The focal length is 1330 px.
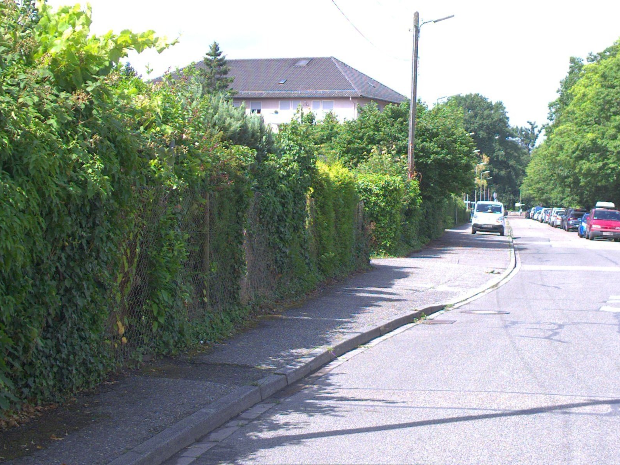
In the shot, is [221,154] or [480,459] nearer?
[480,459]

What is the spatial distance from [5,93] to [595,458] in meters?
4.32

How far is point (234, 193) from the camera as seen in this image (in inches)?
563

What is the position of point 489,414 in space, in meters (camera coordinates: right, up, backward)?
(1.39, -1.40, -10.29)

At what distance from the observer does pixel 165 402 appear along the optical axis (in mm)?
9738

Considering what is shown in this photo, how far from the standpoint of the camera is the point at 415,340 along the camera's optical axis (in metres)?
16.1

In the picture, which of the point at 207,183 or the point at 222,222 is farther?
the point at 222,222

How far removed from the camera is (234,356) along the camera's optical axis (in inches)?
500

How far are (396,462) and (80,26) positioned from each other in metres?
3.71

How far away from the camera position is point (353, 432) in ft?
30.7

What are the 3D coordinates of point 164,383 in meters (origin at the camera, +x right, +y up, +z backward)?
(-1.17, -1.20, -10.66)

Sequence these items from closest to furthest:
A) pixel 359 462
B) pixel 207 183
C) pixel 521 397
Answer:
pixel 359 462 → pixel 521 397 → pixel 207 183

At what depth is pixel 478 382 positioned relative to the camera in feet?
39.9

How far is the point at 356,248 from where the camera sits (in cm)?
2693

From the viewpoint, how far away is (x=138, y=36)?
30.3ft

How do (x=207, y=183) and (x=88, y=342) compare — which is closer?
(x=88, y=342)

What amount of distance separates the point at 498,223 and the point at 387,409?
60.6 m

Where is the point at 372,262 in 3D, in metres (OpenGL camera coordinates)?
(1.40, -0.67, -29.77)

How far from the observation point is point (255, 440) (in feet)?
29.8

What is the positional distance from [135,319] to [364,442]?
3.14m

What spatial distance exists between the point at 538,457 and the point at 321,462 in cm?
141

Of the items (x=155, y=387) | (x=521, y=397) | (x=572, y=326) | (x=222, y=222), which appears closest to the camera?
(x=155, y=387)

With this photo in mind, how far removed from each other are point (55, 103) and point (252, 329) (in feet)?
22.3
